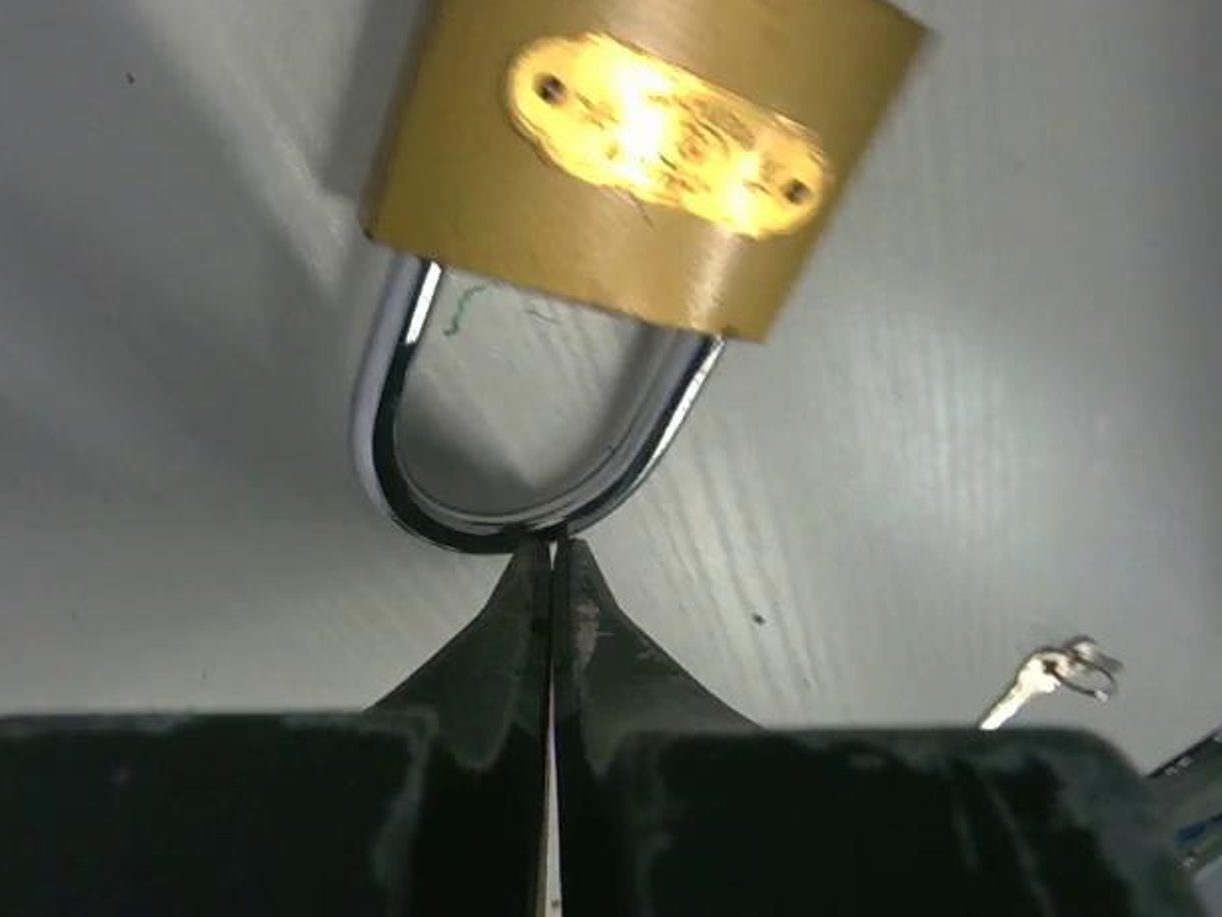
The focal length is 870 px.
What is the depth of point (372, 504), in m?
0.140
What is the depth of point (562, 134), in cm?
9.8
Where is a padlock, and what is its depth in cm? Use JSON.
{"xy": [647, 98], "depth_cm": 9.8}
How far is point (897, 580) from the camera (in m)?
0.201
